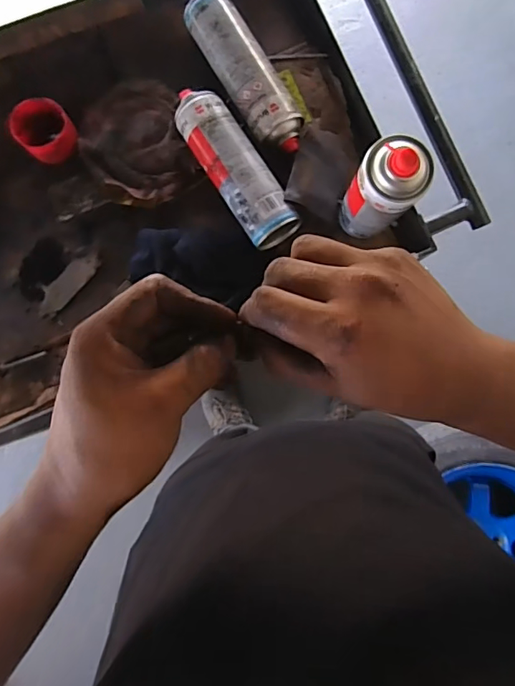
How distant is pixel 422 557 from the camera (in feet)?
0.938

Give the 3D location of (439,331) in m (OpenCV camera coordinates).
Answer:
(0.094, -0.007, 0.246)

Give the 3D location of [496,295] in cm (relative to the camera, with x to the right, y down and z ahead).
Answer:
(65.9, -13.6, 129.1)

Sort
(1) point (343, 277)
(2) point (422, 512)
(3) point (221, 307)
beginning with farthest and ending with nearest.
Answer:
(2) point (422, 512) → (3) point (221, 307) → (1) point (343, 277)

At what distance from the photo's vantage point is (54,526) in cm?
25.6

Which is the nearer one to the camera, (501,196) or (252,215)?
(252,215)

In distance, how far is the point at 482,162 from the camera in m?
1.261

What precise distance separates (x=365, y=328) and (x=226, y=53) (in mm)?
483

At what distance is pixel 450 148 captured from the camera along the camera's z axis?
586 millimetres

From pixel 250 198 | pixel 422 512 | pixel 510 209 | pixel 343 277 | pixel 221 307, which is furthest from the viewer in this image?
pixel 510 209

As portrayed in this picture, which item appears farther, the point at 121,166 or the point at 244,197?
the point at 121,166

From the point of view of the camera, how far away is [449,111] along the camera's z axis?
4.138ft

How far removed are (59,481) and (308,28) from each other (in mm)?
608

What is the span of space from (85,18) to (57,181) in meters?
0.205

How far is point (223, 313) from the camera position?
0.280m

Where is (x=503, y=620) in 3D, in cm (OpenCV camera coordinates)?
(11.6, 12.8, 23.8)

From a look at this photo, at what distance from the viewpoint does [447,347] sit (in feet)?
0.801

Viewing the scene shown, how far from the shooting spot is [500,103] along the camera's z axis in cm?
126.9

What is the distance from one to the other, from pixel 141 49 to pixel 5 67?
16.4 cm

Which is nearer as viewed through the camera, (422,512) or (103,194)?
(422,512)

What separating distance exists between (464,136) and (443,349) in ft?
4.143

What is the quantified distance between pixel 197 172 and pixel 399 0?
1.081 m

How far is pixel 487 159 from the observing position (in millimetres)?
1259
